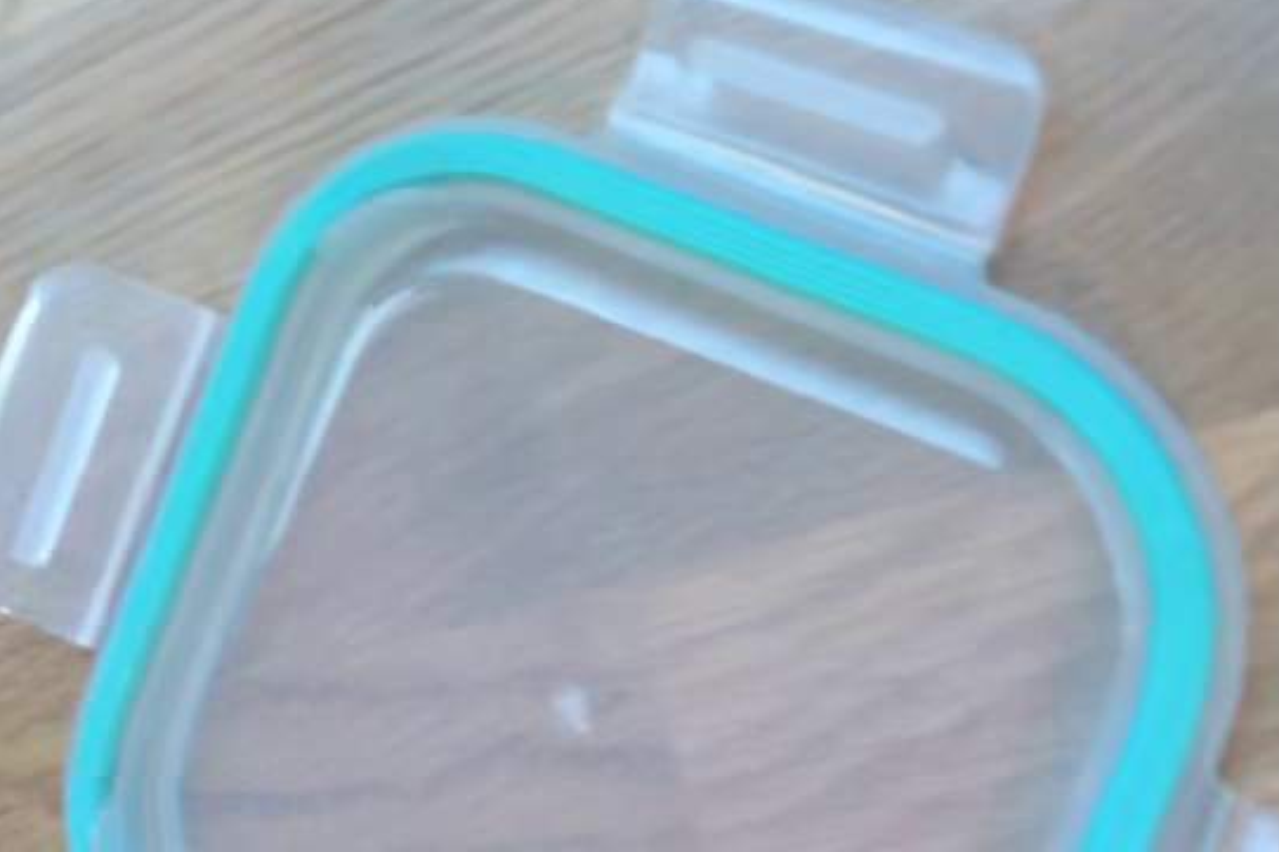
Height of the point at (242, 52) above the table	0.0 inches
